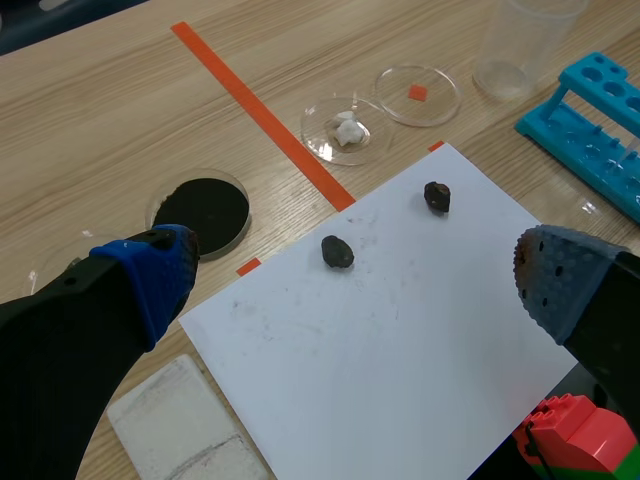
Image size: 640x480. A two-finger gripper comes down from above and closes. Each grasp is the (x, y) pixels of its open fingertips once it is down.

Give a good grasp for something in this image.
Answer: [[322, 137], [370, 125]]

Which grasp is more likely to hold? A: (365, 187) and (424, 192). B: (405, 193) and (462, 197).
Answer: B

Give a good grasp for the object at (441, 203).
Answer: [[410, 190], [460, 212]]

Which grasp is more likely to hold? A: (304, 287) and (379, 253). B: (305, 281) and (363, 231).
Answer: B

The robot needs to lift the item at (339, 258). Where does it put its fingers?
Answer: [[308, 251], [366, 258]]

